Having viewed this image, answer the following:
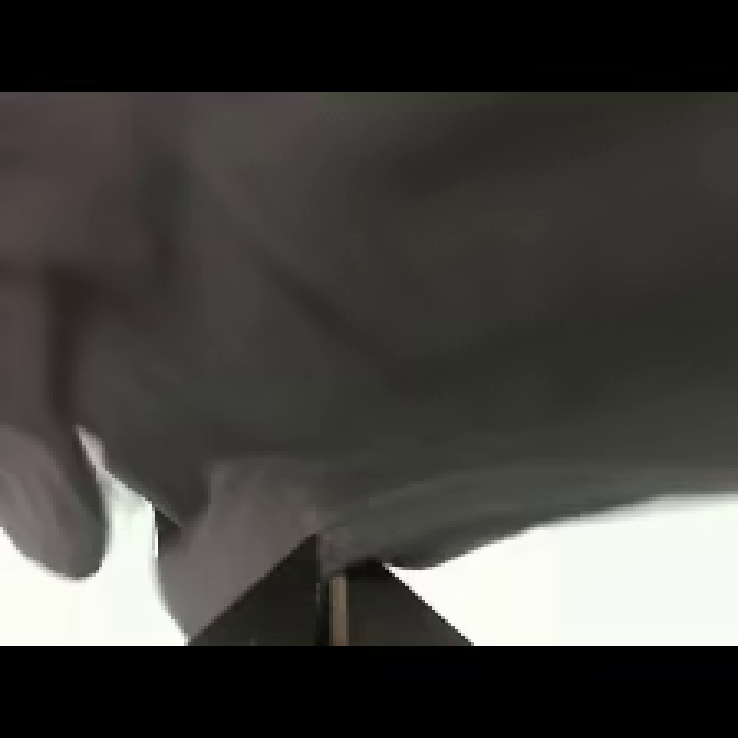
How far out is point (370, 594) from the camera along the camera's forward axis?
15.4cm

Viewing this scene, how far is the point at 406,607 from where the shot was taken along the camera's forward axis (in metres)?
0.147

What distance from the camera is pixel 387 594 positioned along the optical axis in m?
0.153

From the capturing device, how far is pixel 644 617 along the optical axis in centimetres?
27.4
